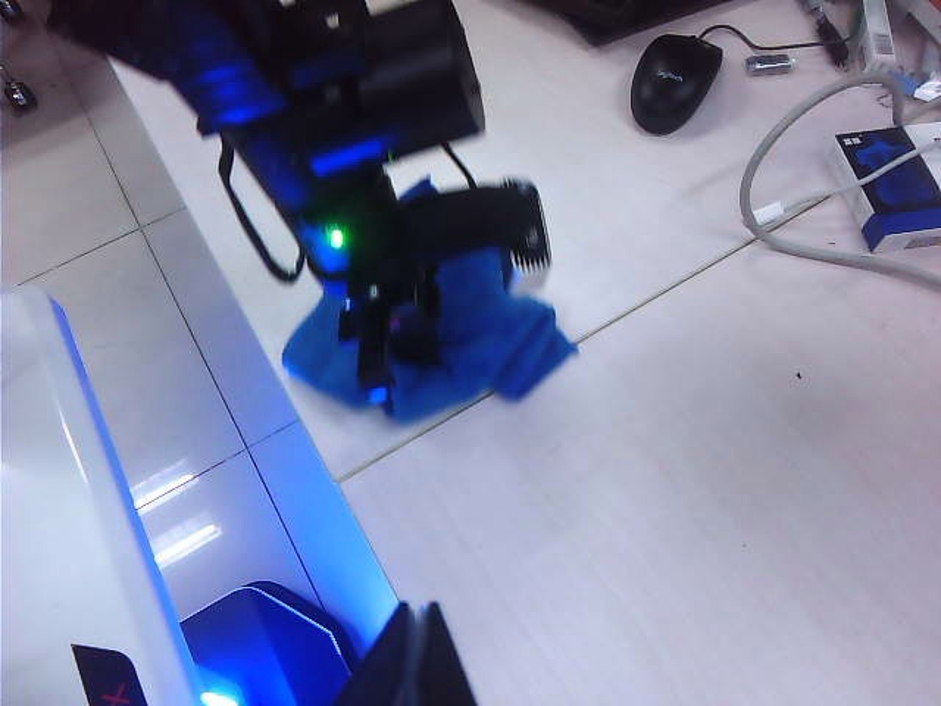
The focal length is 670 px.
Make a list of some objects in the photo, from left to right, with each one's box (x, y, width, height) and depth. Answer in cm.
- black computer mouse: [631, 34, 91, 100], 53.5 cm
- silver battery: [745, 53, 52, 23], 57.4 cm
- blue and white box: [831, 122, 110, 131], 47.4 cm
- white power strip: [857, 0, 41, 72], 54.9 cm

